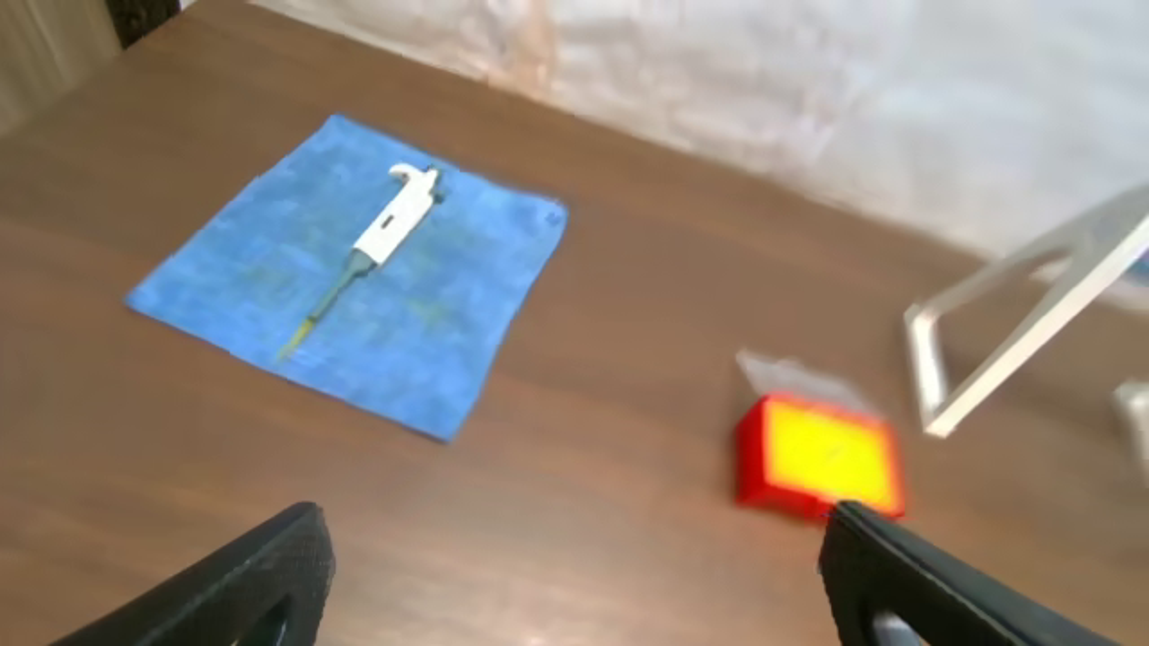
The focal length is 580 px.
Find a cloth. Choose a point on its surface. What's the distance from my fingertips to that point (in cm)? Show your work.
Where the fingertips would meet: pixel (563, 540), depth ≈ 9.6 cm
Cloth: pixel (397, 356), depth ≈ 50.6 cm
Forward = object depth - fingertip depth = 50.6 - 9.6 = 41.0 cm
Right of the fingertips ≈ -14.3 cm
Down from the fingertips ≈ -0.9 cm
Total distance = sqrt(forward^2 + right^2 + down^2) = sqrt(41.0^2 + (-14.3)^2 + (-0.9)^2) = 43.4 cm
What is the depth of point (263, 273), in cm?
52.1
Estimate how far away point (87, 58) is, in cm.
73.2
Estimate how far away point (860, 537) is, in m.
0.081
